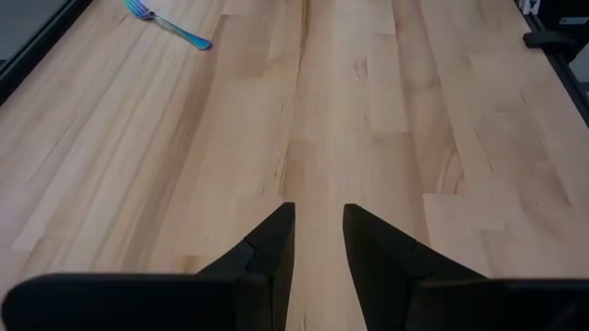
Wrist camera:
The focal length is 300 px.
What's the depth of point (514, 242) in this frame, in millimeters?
265 millimetres
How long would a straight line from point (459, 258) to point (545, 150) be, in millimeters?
170 millimetres
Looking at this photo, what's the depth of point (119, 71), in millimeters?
425 millimetres
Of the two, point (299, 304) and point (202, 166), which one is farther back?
point (202, 166)
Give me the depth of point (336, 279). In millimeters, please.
256 millimetres
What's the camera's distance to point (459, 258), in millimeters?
260 millimetres
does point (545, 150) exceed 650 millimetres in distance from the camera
no
